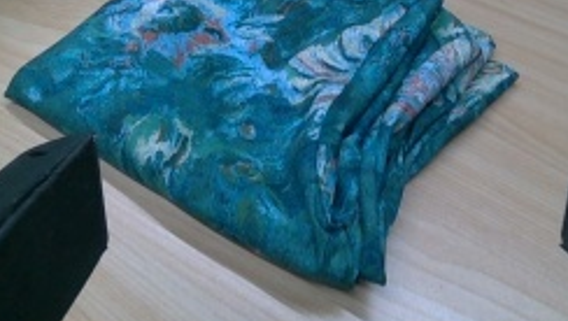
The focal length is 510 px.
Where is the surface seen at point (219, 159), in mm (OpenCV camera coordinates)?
(-29, -1, 230)

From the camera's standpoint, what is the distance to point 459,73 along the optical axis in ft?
0.926

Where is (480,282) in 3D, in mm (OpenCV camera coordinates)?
(85, 52, 223)

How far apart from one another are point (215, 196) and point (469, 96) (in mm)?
154

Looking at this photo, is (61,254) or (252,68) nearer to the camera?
(61,254)

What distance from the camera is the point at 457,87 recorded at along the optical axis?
280 millimetres

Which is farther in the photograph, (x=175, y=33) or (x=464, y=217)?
(x=175, y=33)

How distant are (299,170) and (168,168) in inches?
2.23

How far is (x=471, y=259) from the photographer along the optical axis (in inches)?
9.04

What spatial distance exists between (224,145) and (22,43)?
15.5 centimetres

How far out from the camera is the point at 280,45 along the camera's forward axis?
0.284 metres

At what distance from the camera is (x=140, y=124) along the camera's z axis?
23.1cm

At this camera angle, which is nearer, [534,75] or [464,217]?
[464,217]

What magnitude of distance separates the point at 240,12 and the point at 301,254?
0.534 feet

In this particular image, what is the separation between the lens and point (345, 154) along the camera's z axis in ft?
0.722

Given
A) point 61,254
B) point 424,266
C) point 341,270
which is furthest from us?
point 424,266

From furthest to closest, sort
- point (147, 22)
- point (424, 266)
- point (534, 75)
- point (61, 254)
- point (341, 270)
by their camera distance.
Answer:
point (534, 75) → point (147, 22) → point (424, 266) → point (341, 270) → point (61, 254)

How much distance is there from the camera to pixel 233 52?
0.935 ft

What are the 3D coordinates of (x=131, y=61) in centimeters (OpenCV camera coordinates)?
(-7.7, -5.0, 25.2)

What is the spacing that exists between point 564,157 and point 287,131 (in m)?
0.151

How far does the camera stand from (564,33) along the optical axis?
0.343 metres

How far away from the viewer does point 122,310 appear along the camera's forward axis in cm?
20.5

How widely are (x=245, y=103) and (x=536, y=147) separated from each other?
0.521 feet
